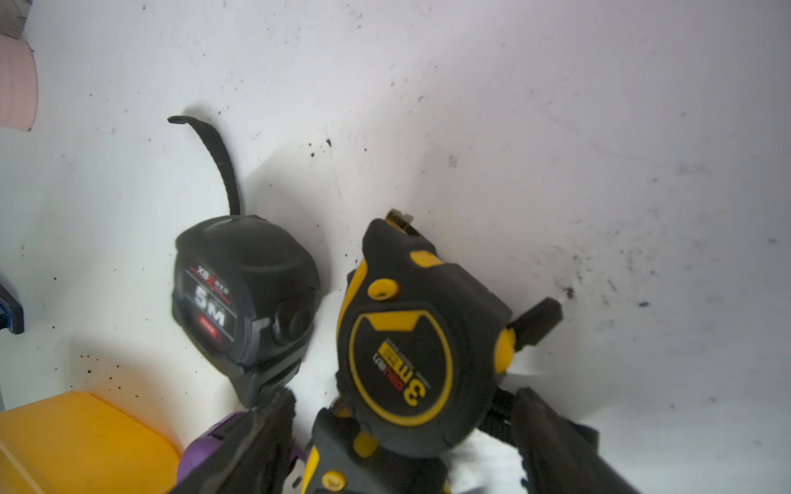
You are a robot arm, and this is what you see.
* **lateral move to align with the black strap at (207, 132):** 4.5 inches to the left
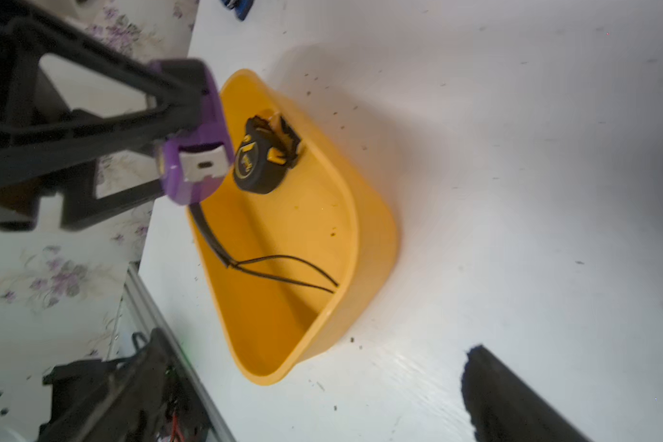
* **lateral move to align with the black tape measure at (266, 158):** 1.6 inches to the left
